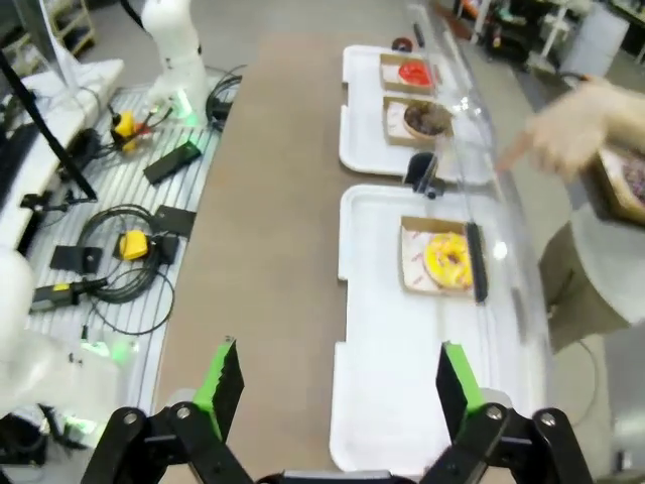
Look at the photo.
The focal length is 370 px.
- 3D dist the yellow donut @ (x=448, y=258) to the surface at (x=109, y=43): 346.8 cm
- farther object (the surface at (x=87, y=206) | the yellow donut @ (x=448, y=258)): The surface at (x=87, y=206)
- lens-to-surface at (x=287, y=364) distance: 50.3 cm
- depth at the surface at (x=134, y=97): 98.0 cm
- the surface at (x=109, y=43) depth (from camera): 252.7 cm
- distance from camera to the surface at (x=491, y=33): 241.1 cm
- depth to the surface at (x=336, y=371): 47.9 cm
- camera range to the surface at (x=50, y=175): 78.2 cm
